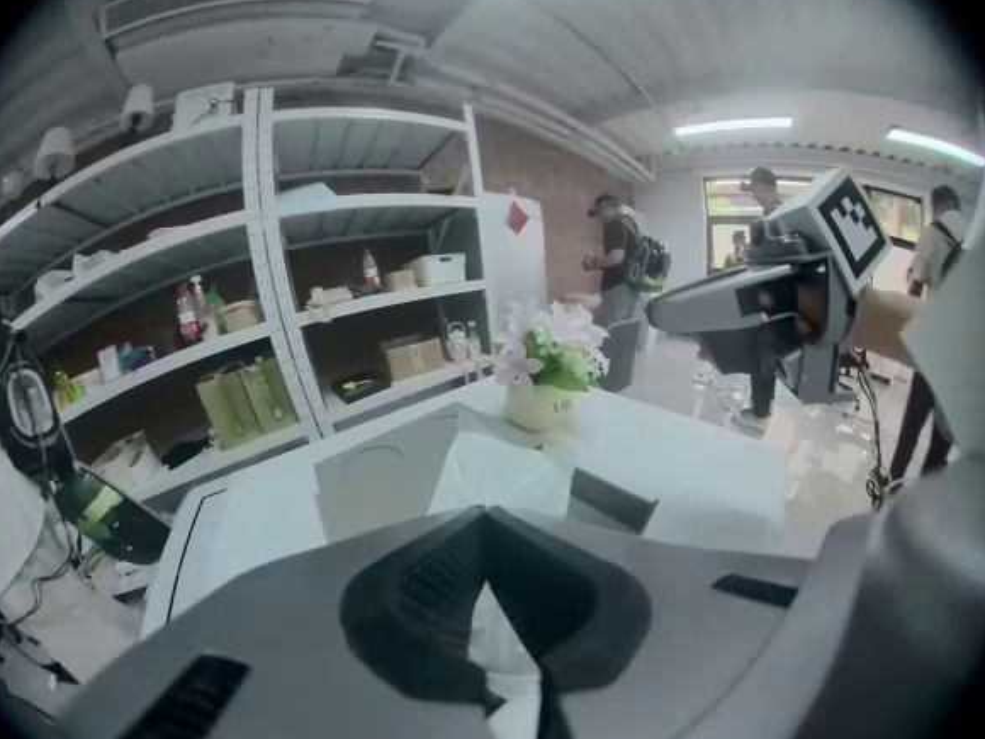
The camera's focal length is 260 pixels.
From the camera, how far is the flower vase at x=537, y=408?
39.0cm

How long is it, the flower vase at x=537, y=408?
10.9cm

